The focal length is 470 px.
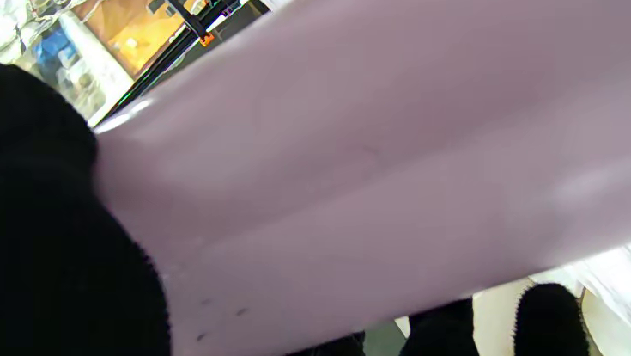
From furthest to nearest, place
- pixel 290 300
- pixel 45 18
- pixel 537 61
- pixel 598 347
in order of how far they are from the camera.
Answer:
pixel 45 18 → pixel 598 347 → pixel 290 300 → pixel 537 61

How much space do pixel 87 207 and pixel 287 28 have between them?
4.1cm

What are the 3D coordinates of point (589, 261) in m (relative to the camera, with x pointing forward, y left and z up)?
(0.306, -0.183, -0.056)

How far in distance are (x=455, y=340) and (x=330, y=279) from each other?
0.216ft

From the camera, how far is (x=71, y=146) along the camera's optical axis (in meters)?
0.082

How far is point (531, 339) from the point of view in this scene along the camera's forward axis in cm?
12.8

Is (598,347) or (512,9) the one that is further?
(598,347)

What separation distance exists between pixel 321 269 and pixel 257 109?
29 mm

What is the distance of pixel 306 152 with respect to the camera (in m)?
0.072

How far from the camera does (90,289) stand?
0.189 ft

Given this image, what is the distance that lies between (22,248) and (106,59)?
1678 mm

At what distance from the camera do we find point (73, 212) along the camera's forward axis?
0.065 m

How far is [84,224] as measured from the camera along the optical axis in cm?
6.4

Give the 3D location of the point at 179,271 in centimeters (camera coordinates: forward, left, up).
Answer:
(8.4, 2.4, -1.7)

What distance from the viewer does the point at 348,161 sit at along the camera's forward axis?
0.071 metres

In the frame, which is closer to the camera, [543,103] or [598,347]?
[543,103]

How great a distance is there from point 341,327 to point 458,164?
1.67 inches

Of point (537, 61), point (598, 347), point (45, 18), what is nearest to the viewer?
point (537, 61)

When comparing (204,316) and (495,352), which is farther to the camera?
(495,352)

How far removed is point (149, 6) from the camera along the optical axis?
160.2 cm

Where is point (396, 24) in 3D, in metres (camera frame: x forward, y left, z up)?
(0.069, -0.012, 0.022)

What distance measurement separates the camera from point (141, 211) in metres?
0.082
